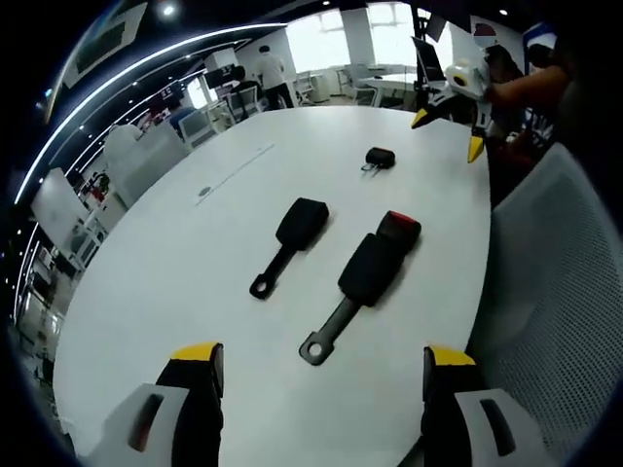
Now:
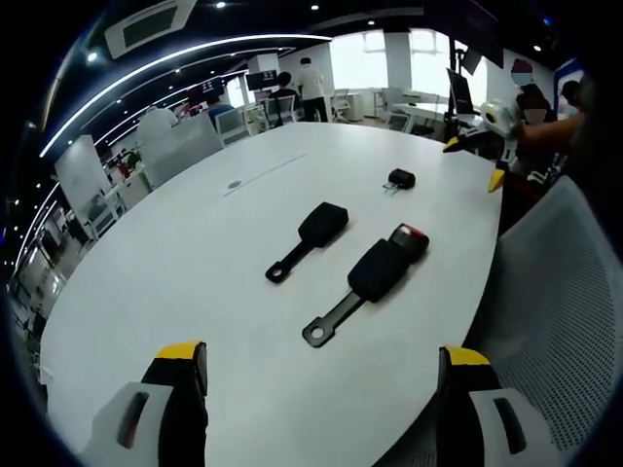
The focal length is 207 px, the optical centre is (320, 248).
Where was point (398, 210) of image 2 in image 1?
[382, 194]
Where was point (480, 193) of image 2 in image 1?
[462, 164]
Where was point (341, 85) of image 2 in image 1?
[302, 68]
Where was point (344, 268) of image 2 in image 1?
[332, 272]
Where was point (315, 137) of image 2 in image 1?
[282, 125]
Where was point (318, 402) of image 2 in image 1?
[329, 419]
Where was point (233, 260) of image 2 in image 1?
[213, 278]
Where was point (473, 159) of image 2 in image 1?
[449, 125]
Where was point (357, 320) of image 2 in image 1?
[356, 328]
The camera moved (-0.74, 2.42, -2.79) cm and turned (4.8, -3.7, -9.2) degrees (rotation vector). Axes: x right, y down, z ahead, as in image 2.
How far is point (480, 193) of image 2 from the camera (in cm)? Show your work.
Same point in image 1: (462, 164)
Lens distortion: too large to triangulate
Depth by eye ~ 36.3 cm
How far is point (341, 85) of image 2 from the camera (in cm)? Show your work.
Same point in image 1: (302, 68)
Lens distortion: too large to triangulate
Depth by eye ~ 359.7 cm
